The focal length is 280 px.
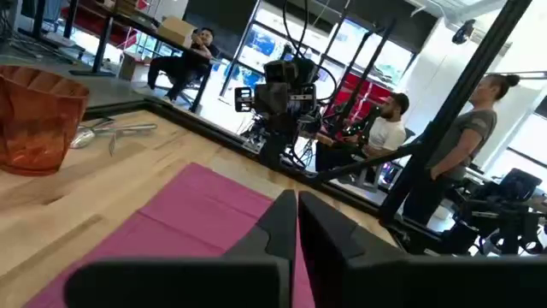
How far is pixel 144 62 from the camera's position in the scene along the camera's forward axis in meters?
4.437

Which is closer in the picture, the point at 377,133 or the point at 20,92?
the point at 20,92

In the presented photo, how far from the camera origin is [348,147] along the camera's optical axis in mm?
2286

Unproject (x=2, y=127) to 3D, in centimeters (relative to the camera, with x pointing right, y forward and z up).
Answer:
(-31.4, 31.6, 3.3)

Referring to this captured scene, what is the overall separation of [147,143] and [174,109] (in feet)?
1.012

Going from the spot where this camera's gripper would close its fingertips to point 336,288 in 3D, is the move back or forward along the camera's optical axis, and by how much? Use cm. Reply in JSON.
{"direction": "back", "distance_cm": 4.6}

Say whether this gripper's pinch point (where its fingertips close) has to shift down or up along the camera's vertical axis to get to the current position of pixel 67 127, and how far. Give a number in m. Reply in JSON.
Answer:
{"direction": "up", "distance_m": 0.056}

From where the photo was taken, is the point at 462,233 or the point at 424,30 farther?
the point at 424,30

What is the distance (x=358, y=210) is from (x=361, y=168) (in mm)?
123

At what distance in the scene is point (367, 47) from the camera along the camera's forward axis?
3409 mm

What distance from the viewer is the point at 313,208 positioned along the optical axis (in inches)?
3.41

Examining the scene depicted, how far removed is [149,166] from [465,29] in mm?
4129

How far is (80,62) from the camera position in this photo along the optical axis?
4.493m

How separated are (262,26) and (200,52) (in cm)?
125.7

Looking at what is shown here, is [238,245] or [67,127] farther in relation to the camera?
[67,127]

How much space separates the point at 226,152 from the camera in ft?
2.487

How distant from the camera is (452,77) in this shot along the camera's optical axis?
342.1cm

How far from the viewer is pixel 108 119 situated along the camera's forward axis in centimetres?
61.3

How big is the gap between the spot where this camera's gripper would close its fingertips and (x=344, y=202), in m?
0.753

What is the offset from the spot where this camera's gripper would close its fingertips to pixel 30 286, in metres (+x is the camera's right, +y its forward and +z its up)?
(-0.212, 0.116, -0.087)

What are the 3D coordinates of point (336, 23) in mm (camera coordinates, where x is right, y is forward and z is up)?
(874, 3973, 1917)

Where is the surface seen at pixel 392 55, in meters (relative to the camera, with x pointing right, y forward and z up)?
(1.545, 3.633, 1.337)

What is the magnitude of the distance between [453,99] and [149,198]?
68.3cm

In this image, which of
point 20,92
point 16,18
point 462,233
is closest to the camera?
point 20,92

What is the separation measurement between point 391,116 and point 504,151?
2.134 metres

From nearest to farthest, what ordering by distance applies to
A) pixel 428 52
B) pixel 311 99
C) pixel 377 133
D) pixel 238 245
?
pixel 238 245 → pixel 311 99 → pixel 377 133 → pixel 428 52

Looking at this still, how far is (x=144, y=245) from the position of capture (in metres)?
0.322
